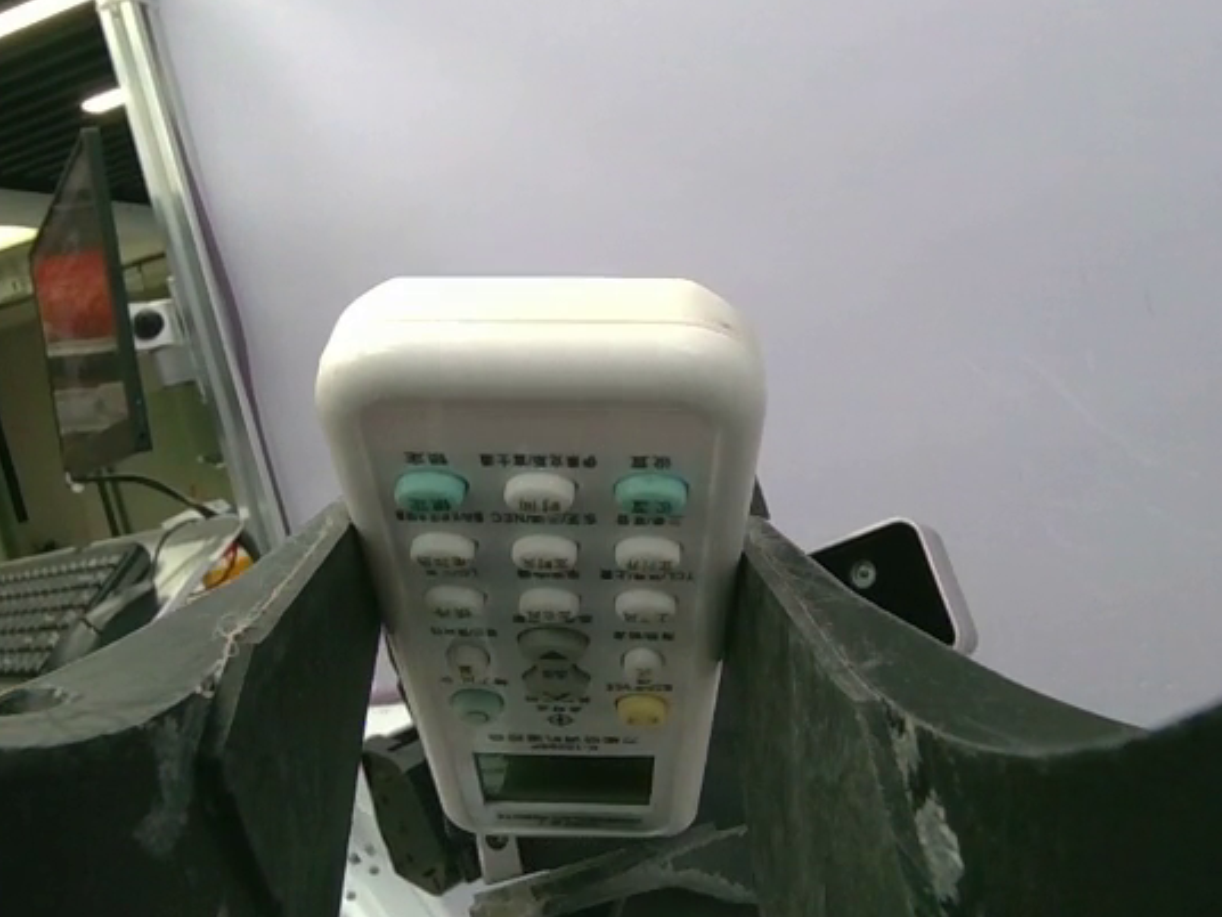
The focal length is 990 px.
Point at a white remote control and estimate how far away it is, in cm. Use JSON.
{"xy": [536, 400], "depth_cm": 11.0}
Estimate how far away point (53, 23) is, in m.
3.540
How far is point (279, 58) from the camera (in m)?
0.745
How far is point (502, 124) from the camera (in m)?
0.705
